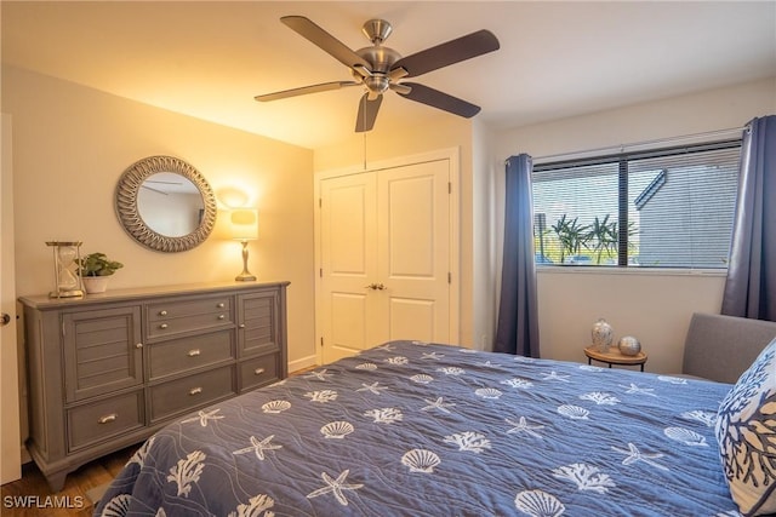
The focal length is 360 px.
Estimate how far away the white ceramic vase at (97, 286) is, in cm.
224.4
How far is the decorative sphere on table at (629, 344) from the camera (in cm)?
254.9
